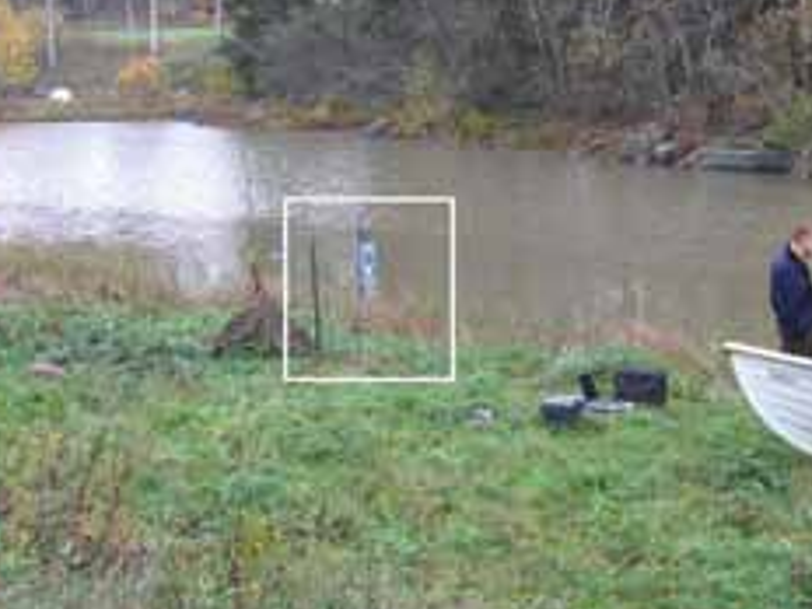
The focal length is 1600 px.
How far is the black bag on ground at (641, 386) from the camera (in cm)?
1207.4
